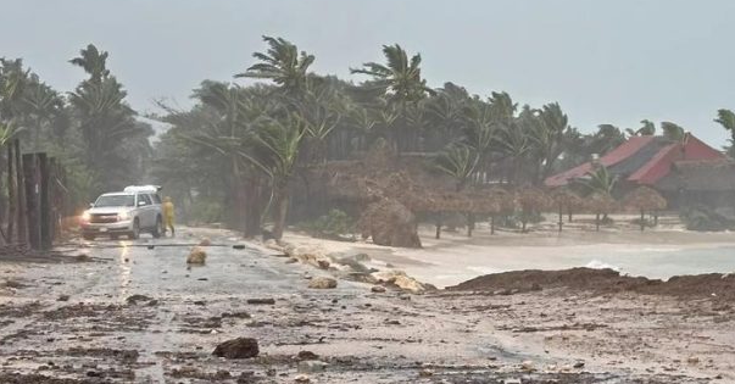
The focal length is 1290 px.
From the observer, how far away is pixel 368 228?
161ft

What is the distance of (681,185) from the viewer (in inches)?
3060

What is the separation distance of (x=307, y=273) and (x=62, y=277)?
4.59 m

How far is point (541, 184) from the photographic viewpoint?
2991 inches

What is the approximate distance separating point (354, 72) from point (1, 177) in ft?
129

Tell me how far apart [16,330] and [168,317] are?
7.69 feet

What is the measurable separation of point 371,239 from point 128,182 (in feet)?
108

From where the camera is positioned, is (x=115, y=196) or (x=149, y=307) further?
(x=115, y=196)

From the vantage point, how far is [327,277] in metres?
23.2

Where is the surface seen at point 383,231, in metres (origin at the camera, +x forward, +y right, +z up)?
(48.07, 0.59, -1.45)

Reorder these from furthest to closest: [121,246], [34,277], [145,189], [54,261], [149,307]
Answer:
[145,189], [121,246], [54,261], [34,277], [149,307]

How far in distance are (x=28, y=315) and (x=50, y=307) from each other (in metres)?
1.18

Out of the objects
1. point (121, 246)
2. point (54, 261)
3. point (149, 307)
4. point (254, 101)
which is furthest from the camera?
point (254, 101)

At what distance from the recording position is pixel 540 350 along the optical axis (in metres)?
12.3

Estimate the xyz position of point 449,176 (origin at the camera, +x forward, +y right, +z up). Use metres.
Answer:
(64.37, 4.07, 0.79)

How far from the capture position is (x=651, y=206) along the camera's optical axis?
68605mm

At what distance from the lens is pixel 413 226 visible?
48.6 m

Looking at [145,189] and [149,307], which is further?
[145,189]

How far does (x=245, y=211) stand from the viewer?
2013 inches

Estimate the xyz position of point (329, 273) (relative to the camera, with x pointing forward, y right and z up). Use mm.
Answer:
(25898, -758, -1640)

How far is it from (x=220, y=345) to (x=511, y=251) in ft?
128

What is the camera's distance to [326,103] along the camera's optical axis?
64.2 m
